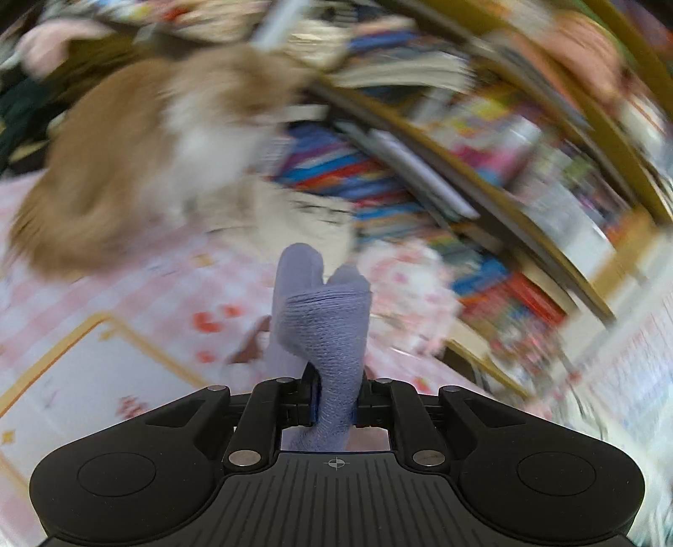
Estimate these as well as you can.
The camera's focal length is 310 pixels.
Estimate depth: point (87,413).
[a] 18.6 cm
[b] 12.4 cm
Answer: a
From the camera's point of view, which is nearer: point (380,516) or point (86,274)?
[a] point (380,516)
[b] point (86,274)
Answer: a
how far away is point (253,428) from the camera in this shot
[a] 7.2 cm
[b] 2.4 cm
[c] 4.2 cm
Answer: a
is the camera less than 2.9 cm away from point (430,443)
[a] No
[b] Yes
Answer: a
For this photo, is point (407,229) or point (393,86) closer to the camera?
[a] point (393,86)
[b] point (407,229)
Answer: a
Let me check the distance from point (253,428) to point (87,413).
[a] 23.1 cm
[b] 11.2 cm
[c] 5.4 cm
[d] 2.6 cm
Answer: a
